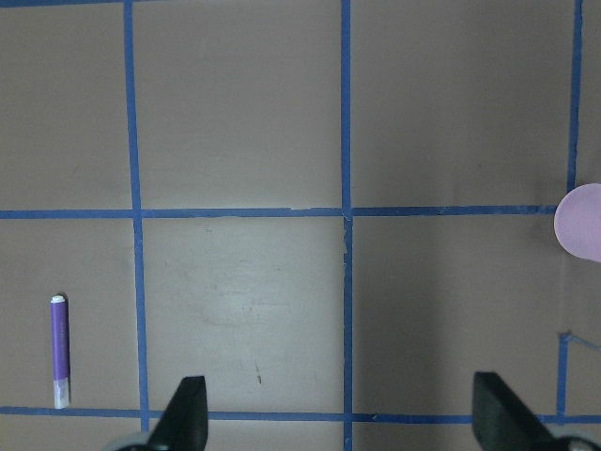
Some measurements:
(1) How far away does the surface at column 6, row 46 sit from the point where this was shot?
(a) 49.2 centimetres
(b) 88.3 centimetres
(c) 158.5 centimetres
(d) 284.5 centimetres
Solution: a
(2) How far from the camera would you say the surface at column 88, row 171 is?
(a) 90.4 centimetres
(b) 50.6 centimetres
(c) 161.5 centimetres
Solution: b
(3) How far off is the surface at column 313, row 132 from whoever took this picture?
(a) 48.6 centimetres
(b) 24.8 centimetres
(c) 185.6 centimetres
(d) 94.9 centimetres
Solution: a
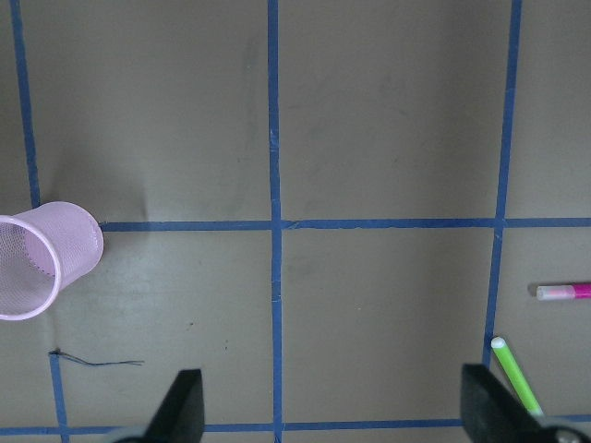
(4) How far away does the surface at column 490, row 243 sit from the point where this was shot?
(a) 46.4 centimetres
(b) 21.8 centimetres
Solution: a
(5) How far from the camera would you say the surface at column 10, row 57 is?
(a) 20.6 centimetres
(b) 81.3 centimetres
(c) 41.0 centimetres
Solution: c
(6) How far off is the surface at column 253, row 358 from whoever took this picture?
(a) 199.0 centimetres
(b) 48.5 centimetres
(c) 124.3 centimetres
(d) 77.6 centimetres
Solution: b
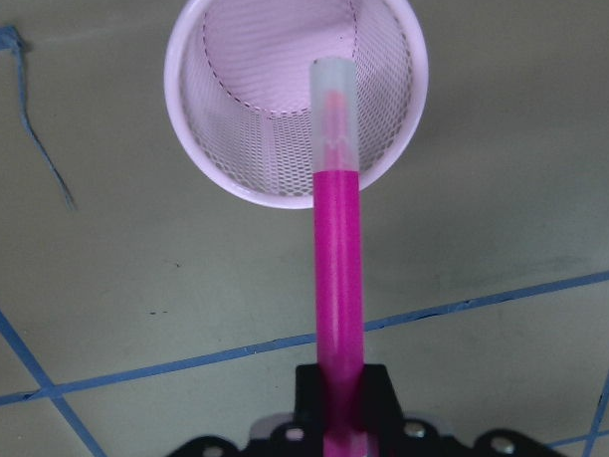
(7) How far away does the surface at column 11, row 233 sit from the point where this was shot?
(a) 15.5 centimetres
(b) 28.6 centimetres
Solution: b
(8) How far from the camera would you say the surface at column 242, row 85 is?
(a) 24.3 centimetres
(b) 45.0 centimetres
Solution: a
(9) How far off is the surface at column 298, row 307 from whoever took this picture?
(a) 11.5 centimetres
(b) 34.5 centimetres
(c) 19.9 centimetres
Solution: b
